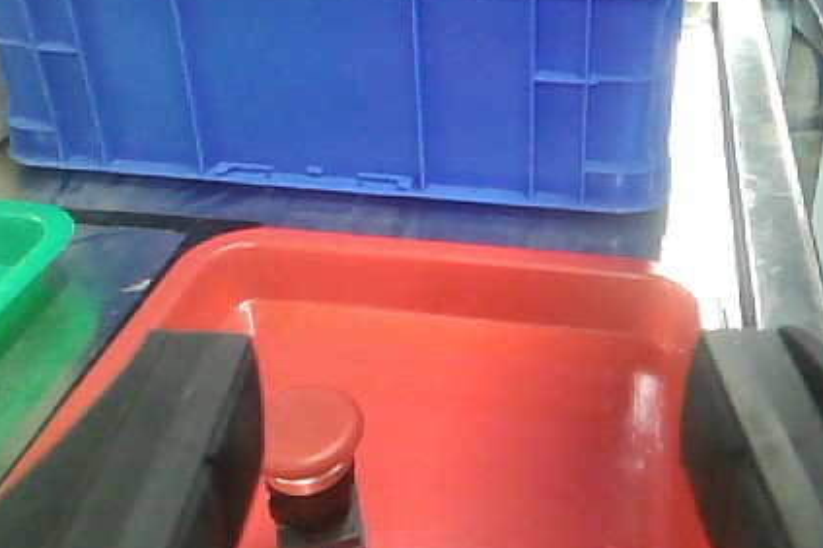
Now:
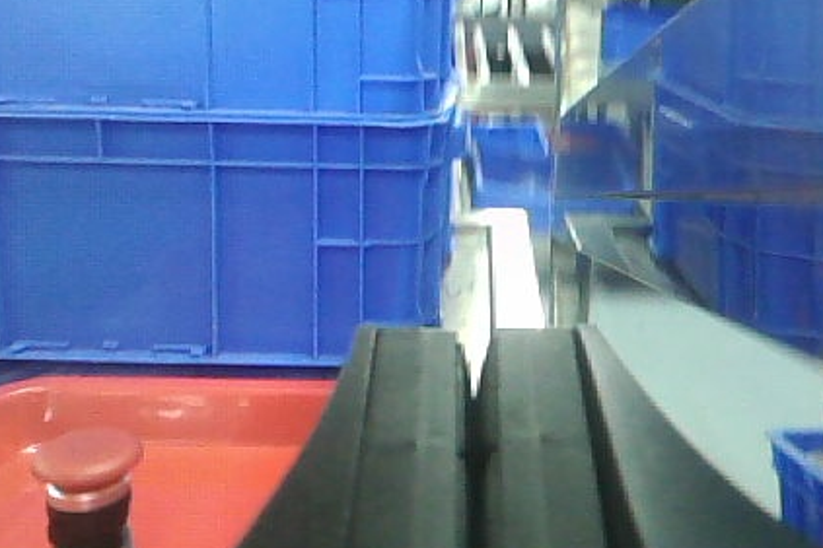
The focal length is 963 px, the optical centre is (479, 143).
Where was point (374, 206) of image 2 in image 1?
[603, 39]
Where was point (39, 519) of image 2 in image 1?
hidden
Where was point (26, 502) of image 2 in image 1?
hidden
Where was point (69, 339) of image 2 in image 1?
[272, 163]
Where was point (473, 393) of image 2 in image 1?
on the gripper
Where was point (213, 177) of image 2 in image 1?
[413, 1]
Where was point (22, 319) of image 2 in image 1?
[222, 141]
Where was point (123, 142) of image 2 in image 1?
out of view
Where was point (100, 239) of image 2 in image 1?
[295, 65]
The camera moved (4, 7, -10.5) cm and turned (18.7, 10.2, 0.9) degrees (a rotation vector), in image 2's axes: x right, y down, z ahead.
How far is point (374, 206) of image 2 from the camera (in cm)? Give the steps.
In image 1: (603, 39)
Lens distortion: small
Without the rotation = (603, 39) rotated by (-18.7, -10.2, -0.9) degrees = (431, 357)
Shift in y = 357 − 206 = 151 px
Pixels from centre = 357 − 143 = 214 px
Depth = (focal length × move down − pixels from centre × move ahead) ÷ shift = (963 × 7 − 214 × (-10.5)) ÷ 151 = (6741 − (-2247)) ÷ 151 = 8988 ÷ 151 = 59.5 cm
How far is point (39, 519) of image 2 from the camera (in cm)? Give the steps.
In image 1: hidden, so can't triangulate
Estimated depth ≈ 44.4 cm
